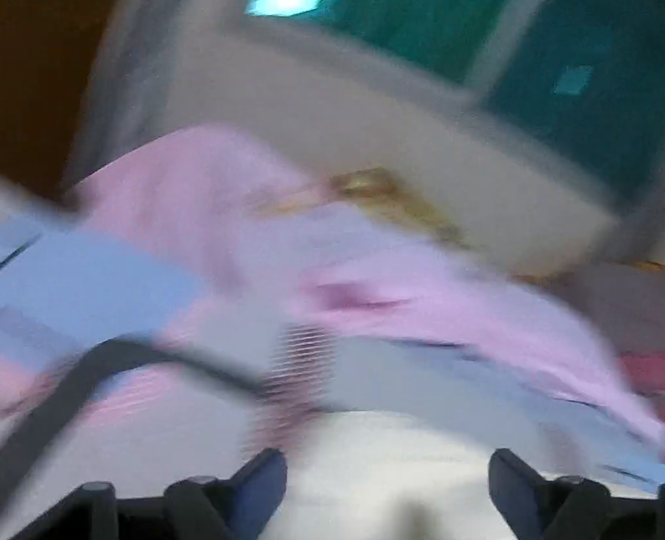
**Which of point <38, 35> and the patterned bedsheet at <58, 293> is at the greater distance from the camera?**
point <38, 35>

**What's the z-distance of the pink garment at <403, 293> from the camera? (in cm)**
50.0 cm

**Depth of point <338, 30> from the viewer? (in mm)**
1441 mm

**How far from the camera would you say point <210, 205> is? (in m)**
0.730 m

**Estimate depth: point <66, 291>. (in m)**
0.274 m

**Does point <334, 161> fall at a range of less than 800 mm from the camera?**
no

